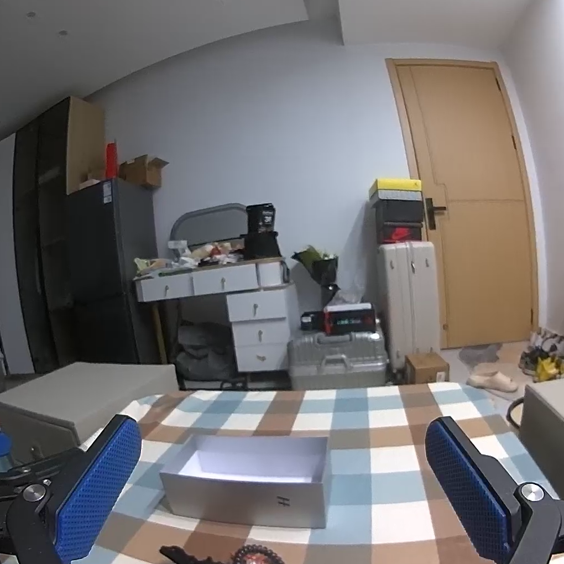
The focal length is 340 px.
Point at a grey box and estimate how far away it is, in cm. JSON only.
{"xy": [262, 467], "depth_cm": 40.5}
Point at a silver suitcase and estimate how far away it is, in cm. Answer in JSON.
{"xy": [354, 360], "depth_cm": 157.2}
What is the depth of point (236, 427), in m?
0.568
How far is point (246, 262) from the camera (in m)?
1.841
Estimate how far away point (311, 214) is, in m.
2.163
